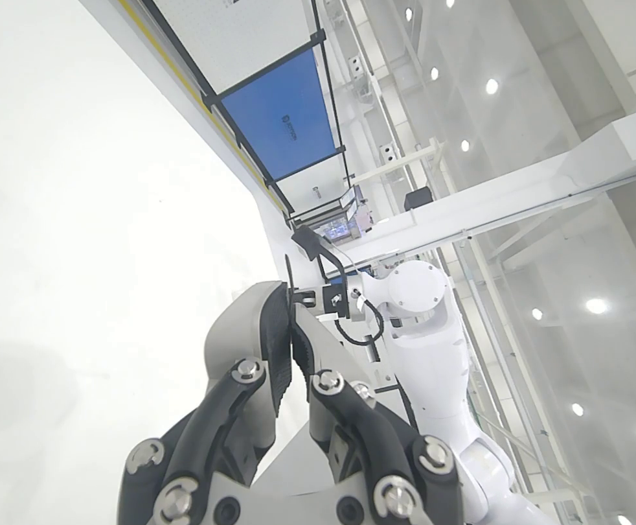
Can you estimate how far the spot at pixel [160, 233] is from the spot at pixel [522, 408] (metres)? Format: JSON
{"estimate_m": 5.26}

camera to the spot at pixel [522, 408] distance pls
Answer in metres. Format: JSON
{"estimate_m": 4.14}

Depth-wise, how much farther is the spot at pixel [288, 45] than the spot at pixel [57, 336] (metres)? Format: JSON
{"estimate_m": 1.51}

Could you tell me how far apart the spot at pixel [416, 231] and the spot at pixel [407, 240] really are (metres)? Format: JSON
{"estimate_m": 0.12}

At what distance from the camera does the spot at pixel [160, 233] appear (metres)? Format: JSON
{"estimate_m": 0.32}

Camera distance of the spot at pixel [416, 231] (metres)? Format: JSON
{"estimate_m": 3.20}

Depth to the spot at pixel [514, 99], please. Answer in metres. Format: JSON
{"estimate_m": 3.40}

